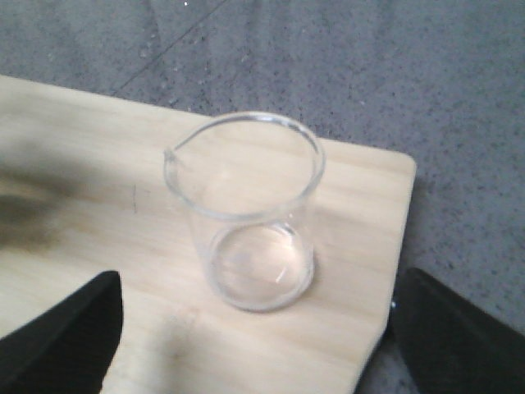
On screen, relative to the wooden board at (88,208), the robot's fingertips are lower.
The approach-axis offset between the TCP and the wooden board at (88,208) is 78 millimeters.
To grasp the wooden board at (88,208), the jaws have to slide left.
